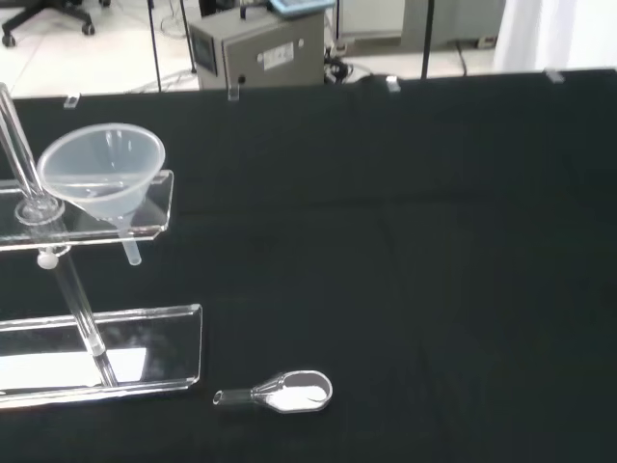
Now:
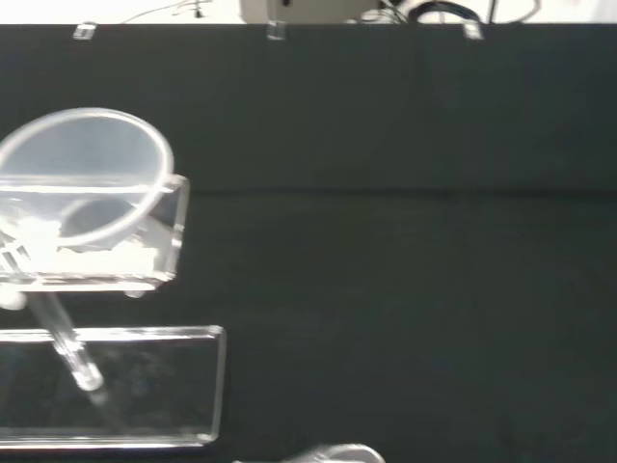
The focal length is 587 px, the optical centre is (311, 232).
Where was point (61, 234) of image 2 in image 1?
[90, 202]
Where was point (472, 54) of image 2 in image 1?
[392, 103]
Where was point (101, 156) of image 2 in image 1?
[112, 157]
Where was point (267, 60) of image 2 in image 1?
[226, 115]
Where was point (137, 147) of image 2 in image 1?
[138, 147]
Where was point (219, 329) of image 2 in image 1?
[198, 306]
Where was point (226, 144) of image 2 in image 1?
[196, 177]
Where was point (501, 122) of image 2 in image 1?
[415, 151]
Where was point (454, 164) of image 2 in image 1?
[379, 182]
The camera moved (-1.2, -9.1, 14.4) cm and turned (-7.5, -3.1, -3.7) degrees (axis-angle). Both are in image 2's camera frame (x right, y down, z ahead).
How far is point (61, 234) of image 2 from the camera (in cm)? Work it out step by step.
Match in image 1: (90, 202)
Lens distortion: small
Corrected for the turn = (90, 202) rotated by (7.5, 3.1, 3.7) degrees = (127, 112)
Disparity in y = 112 - 234 = -122 px
Pixels from centre = 112 - 232 = -120 px
Depth = (focal length * move down - pixels from centre * move ahead) / disparity = (587 * (-9.1) - (-120) * 14.4) / (-122) = (-5341.7 - (-1728)) / (-122) = -3613.7 / (-122) = 29.6 cm
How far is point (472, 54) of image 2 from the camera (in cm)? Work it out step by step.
Match in image 1: (392, 103)
Lens distortion: small
Corrected for the turn = (392, 103) rotated by (7.5, 3.1, 3.7) degrees = (440, 25)
Disparity in x = 440 - 472 = -32 px
Pixels from centre = 440 - 311 = 129 px
Depth = (focal length * move right - pixels from centre * move ahead) / disparity = (587 * (-1.2) - 129 * 14.4) / (-32) = (-704.4 - 1857.6) / (-32) = -2562 / (-32) = 80.1 cm
